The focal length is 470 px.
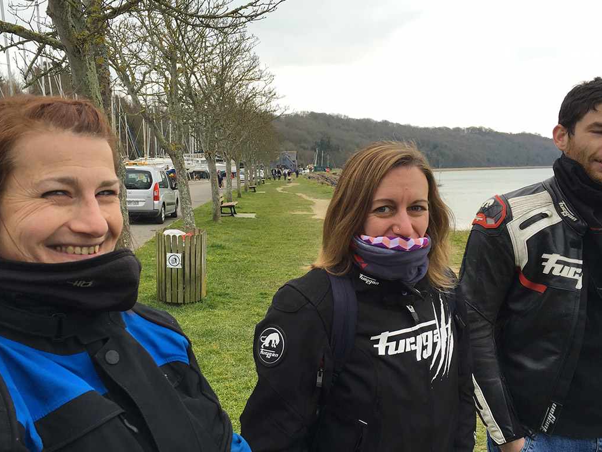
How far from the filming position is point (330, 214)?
2071 mm

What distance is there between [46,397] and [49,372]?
0.05m

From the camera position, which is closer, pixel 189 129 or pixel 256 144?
pixel 189 129

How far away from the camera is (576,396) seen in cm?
211

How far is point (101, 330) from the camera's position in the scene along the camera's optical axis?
1195 mm

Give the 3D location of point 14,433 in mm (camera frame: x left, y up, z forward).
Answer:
(568, -411, 896)

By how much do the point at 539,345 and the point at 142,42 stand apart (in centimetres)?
1273

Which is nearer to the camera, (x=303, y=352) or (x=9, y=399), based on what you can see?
(x=9, y=399)

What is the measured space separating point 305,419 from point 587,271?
1427mm

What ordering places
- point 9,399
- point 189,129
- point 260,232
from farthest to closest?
point 189,129
point 260,232
point 9,399

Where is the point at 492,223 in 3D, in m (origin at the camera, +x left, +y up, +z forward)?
(-0.90, 0.01, 2.23)

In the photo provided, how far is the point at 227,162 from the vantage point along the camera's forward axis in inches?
961

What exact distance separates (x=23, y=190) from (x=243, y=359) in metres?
4.18

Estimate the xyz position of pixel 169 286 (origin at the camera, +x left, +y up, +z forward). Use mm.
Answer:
(1870, -853, 6505)

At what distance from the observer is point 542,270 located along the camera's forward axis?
2.13 metres

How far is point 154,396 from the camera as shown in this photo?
3.91 ft

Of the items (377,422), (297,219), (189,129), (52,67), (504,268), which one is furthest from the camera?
(189,129)

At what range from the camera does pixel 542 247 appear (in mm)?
2140

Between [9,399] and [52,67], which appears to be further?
[52,67]

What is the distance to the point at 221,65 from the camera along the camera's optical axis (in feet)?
54.8

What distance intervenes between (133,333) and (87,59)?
13.4 ft

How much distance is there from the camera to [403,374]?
5.72 feet

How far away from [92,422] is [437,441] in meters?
1.29
